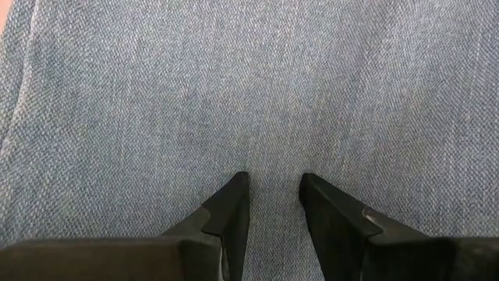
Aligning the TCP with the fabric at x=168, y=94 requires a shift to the left.
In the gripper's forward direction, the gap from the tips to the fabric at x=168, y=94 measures 0.9 centimetres.
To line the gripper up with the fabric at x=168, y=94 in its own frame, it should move 4.5 centimetres to the left and 3.9 centimetres up.
